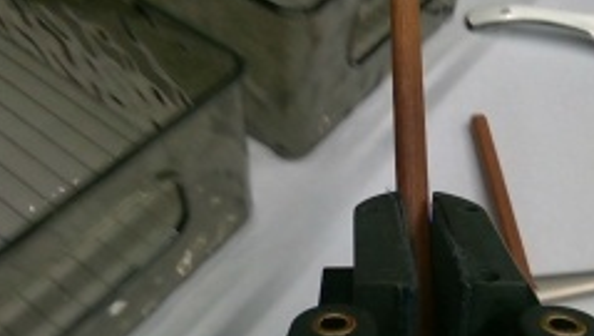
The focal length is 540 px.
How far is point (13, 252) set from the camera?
5.01 inches

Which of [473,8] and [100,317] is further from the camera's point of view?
[473,8]

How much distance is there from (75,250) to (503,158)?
0.607 feet

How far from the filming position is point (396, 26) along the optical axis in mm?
126

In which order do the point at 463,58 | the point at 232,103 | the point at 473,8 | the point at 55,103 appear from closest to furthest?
the point at 232,103
the point at 55,103
the point at 463,58
the point at 473,8

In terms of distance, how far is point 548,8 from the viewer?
29.7 cm

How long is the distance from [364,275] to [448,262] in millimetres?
15

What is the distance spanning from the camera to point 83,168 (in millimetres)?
236

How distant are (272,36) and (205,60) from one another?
2.6 centimetres

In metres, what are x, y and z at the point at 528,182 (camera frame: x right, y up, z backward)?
(0.106, -0.007, -0.236)

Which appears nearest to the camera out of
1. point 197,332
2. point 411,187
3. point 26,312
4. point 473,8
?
point 411,187

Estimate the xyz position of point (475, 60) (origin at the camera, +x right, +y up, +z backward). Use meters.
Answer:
(0.097, 0.058, -0.286)

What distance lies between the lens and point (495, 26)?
0.301m

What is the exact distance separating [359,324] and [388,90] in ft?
0.703

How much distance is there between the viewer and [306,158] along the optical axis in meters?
0.244

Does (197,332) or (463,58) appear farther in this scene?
(463,58)

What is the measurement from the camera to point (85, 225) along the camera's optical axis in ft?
0.468

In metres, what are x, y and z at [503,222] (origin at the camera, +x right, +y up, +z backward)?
(0.086, -0.022, -0.214)

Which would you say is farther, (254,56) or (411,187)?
(254,56)

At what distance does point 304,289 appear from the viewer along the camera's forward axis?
0.204 meters

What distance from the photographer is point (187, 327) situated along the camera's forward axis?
19.5cm

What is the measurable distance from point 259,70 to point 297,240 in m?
0.067

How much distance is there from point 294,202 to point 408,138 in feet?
0.430
